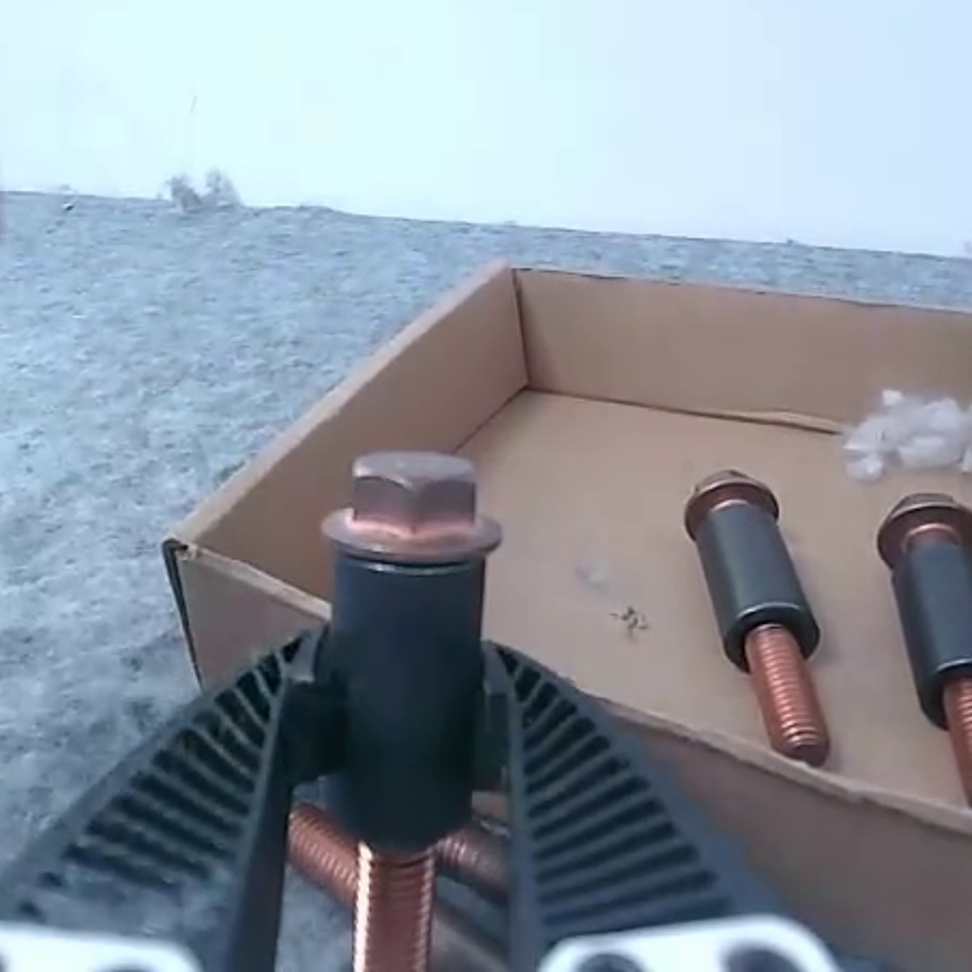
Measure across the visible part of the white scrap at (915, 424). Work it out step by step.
Physical size ≈ 1.8 cm
Edge pixels: (913, 396), (919, 469)
Size in pixels = sqrt((919 - 913)^2 + (469 - 396)^2) = 73 px
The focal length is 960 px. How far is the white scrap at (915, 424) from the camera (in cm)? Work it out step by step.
Distance = focal length * physical size / size in pixels = 960 * 1.8 / 73 = 23.7 cm
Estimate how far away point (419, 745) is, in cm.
11.2
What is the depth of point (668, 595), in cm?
21.5
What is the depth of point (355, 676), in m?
0.111
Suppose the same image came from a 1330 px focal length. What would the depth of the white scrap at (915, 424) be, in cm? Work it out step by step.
Distance = focal length * physical size / size in pixels = 1330 * 1.8 / 73 = 32.8 cm
